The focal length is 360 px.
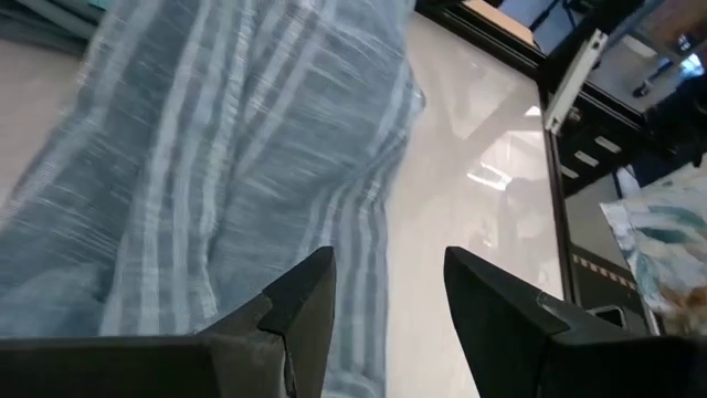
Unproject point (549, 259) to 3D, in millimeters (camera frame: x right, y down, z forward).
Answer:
(203, 60, 374)

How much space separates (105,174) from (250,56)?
11.2cm

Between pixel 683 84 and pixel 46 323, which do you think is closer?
pixel 46 323

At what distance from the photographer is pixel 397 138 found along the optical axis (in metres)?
0.262

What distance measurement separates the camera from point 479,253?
33.9 cm

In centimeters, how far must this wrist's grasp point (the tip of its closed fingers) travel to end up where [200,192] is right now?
12.7

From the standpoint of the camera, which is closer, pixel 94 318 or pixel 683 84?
pixel 94 318

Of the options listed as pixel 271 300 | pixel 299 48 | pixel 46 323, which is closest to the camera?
pixel 271 300

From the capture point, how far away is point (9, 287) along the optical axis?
0.156 metres

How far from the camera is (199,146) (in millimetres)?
194

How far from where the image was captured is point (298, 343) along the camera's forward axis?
0.214ft

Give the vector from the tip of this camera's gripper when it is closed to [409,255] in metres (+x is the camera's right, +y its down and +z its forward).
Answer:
(0.035, 0.026, 0.194)

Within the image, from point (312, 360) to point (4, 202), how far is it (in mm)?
209

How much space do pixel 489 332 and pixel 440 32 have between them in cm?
54.0

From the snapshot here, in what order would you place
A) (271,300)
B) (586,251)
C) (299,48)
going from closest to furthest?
(271,300) → (299,48) → (586,251)

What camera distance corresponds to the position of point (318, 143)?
0.237 metres

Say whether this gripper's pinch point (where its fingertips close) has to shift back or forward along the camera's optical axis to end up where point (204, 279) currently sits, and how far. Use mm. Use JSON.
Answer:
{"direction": "forward", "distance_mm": 80}

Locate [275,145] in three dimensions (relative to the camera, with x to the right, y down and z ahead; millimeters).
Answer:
(-52, -36, 229)

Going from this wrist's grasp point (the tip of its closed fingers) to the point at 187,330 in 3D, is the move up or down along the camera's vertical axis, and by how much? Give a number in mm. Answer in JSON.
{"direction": "down", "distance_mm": 42}

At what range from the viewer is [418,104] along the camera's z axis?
0.275 metres

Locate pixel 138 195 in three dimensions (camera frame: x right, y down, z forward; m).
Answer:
(-0.105, -0.004, 0.171)

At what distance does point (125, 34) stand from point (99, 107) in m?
0.047

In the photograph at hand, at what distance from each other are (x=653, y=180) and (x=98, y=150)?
2.630 m

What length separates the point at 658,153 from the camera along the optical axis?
1.991ft

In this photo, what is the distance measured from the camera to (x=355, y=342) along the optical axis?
0.237 meters

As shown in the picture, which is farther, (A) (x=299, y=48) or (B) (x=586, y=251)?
(B) (x=586, y=251)

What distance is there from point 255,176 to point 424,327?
168mm
